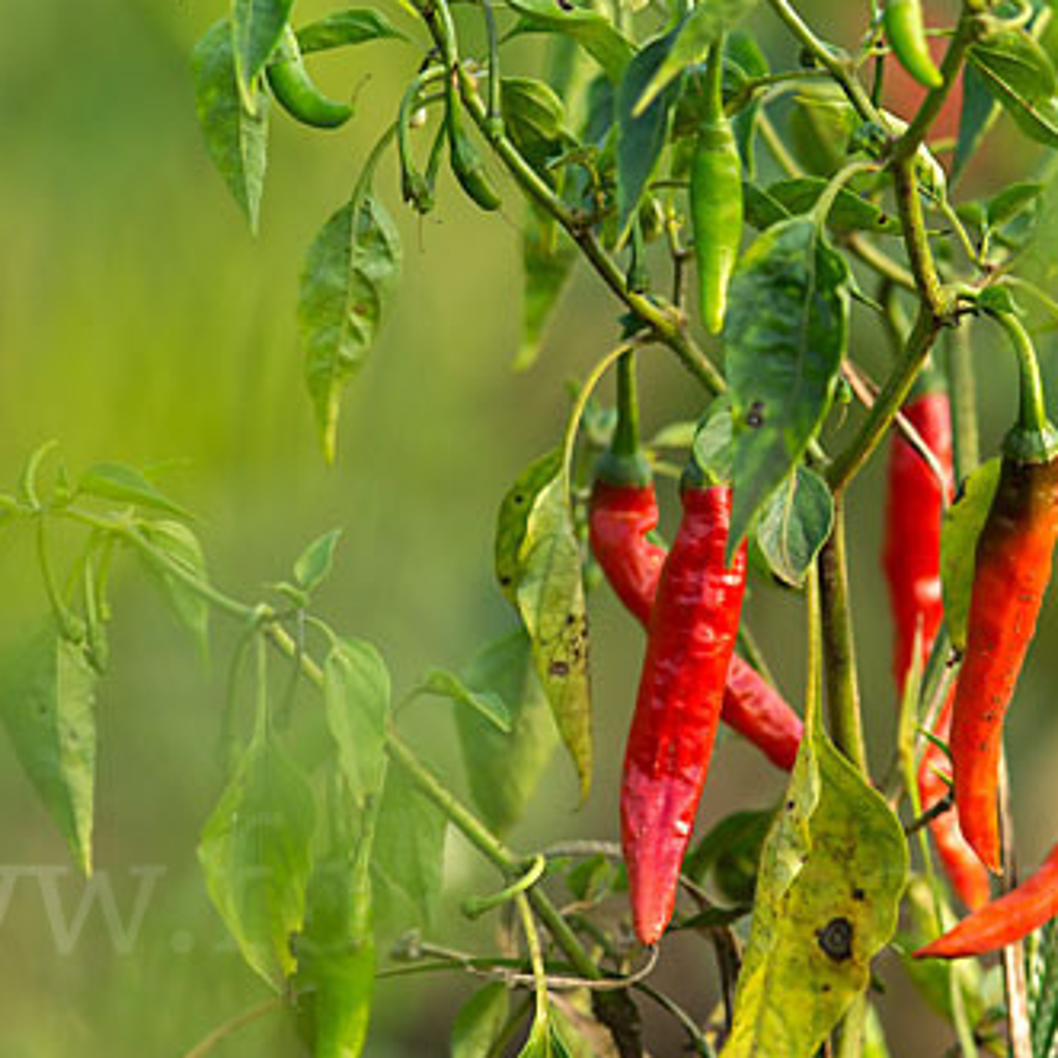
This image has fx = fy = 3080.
[request] How far does the camera sit from the green chili pepper at (714,202)?
[reply] 46.9 cm, roughly.
[request] Whats the length of the green chili pepper at (714,202)
[reply] I'd guess 4.3 cm.
[request] The length of the red chili pepper at (1002,602) is what?
[reply] Probably 9.0 cm.
[request] What size is the curved red chili pepper at (679,701) along its longest edge?
[reply] around 8.1 cm
[request] Check whether the curved red chili pepper at (679,701) measures more than 3 cm from side to side. (yes/no)
[reply] No.
[request] Hey, how wide's the green chili pepper at (714,202)?
[reply] I'd put it at 0.8 cm.
[request] Give the depth of the green leaf at (813,922) relative to the camera.
[reply] Around 51.1 cm.
